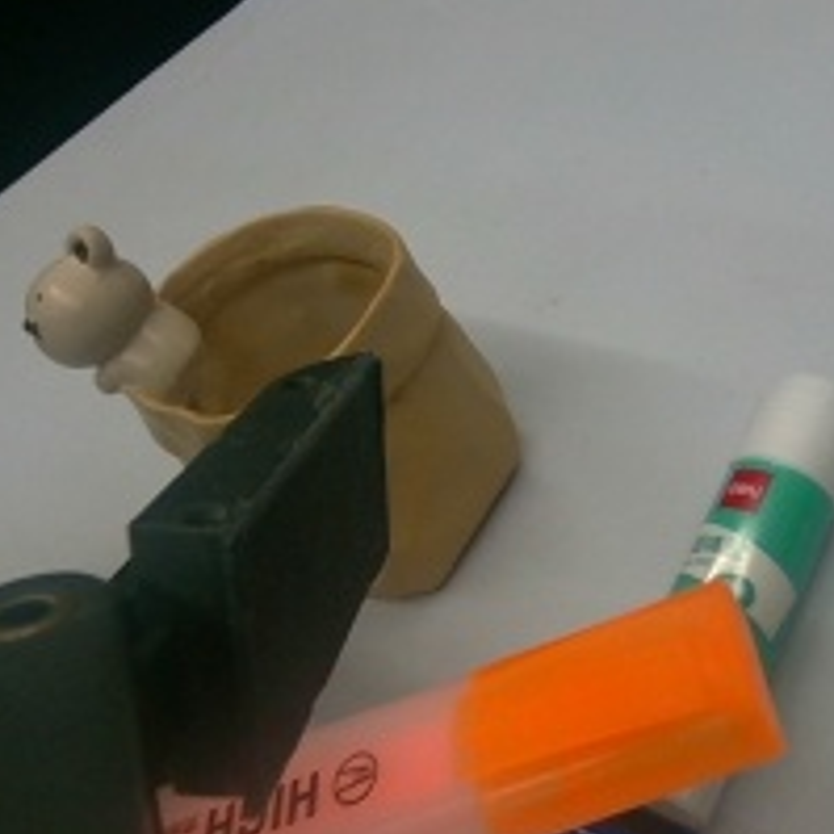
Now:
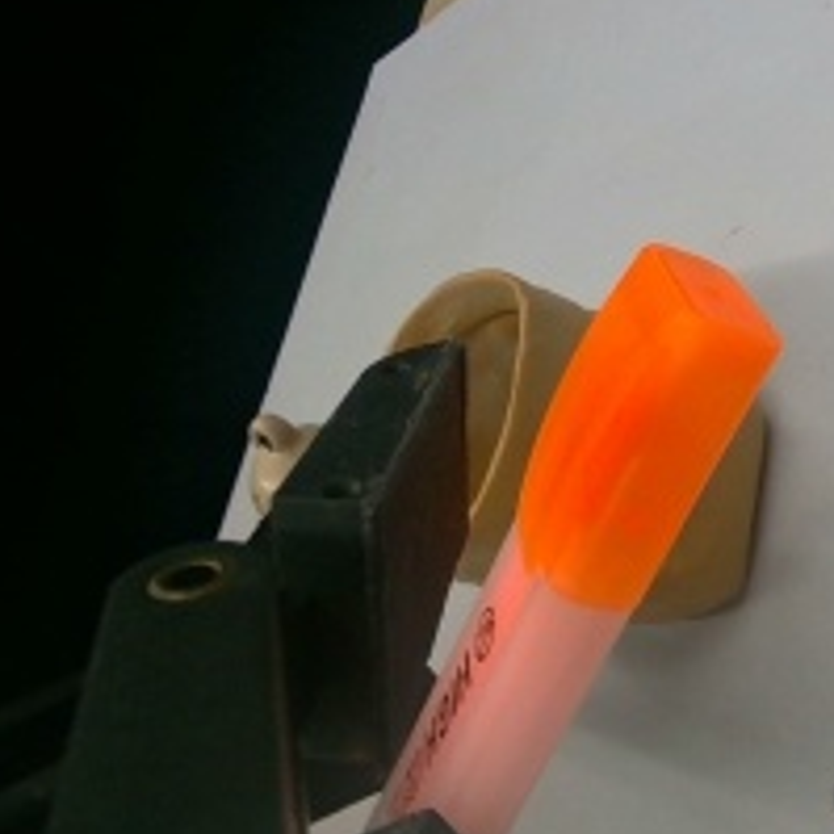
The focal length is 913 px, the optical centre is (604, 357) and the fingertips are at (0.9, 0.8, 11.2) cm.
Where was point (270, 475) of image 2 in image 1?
[68, 292]
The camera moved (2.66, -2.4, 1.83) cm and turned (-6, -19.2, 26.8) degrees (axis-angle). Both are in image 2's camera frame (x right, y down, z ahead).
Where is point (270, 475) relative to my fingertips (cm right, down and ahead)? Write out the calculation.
Match in image 1: (68, 292)
Lens distortion: small
Corrected for the turn = (68, 292) rotated by (6, 19.2, -26.8) degrees = (417, 366)
Disparity in x = 417 − 270 = 147 px
Pixels from centre = 417 − 604 = -187 px
Depth = (focal length × move right − pixels from centre × move ahead) / disparity = (913 × 2.66 − (-187) × 1.83) / 147 = (2428.58 − (-342.21)) / 147 = 2770.79 / 147 = 18.8 cm
Right of the camera = (x − centre x) × depth / focal length = (270 − 604) × 18.8 / 913 = -6.9 cm
Down from the camera = (y − centre y) × depth / focal length = (475 − 357) × 18.8 / 913 = 2.4 cm
From the fingertips = (right, down, depth) − fingertips = (-6.9, 2.4, 18.8) − (0.9, 0.8, 11.2) = (-7.8, 1.6, 7.6) cm
Would closing now pinch that exact spot? no
